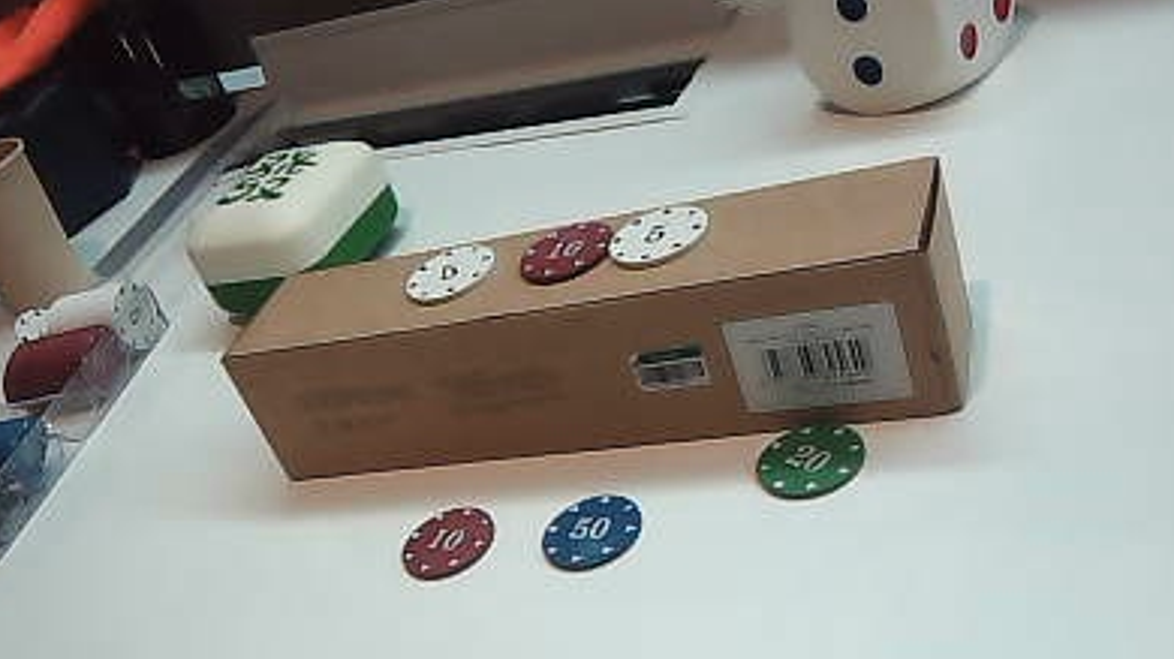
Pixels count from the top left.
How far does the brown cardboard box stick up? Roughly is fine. 7 cm
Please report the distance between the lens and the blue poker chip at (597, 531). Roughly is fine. 50 cm
